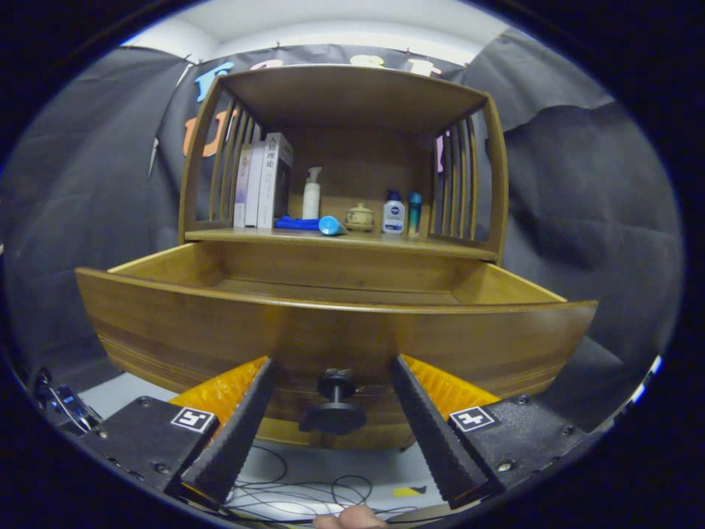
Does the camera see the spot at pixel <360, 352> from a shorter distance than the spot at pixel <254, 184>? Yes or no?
yes

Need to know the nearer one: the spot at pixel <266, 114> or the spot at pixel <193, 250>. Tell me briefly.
the spot at pixel <193, 250>

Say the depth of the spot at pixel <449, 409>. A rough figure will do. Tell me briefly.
It's about 8 centimeters away.

